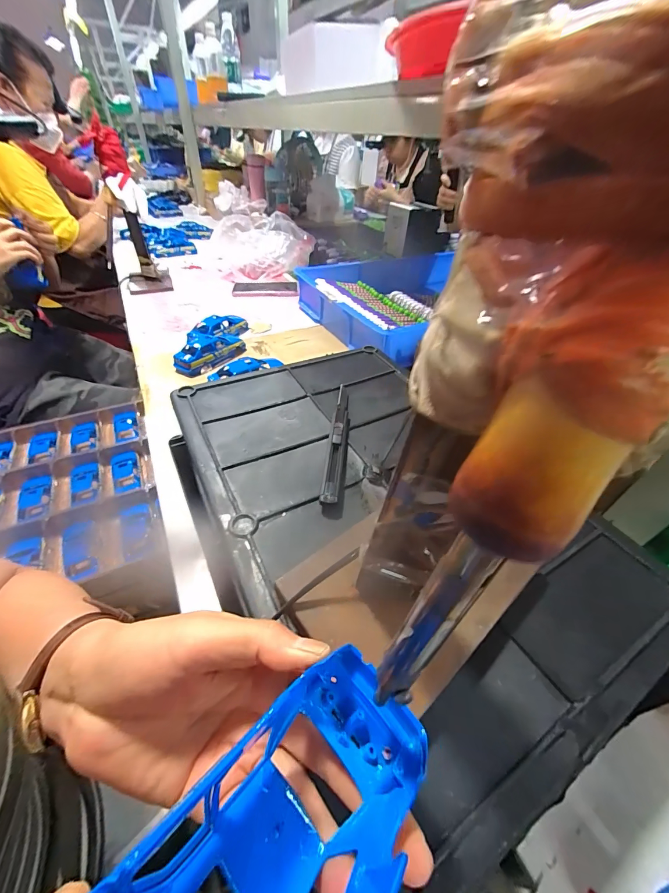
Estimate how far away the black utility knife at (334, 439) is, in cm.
32.5
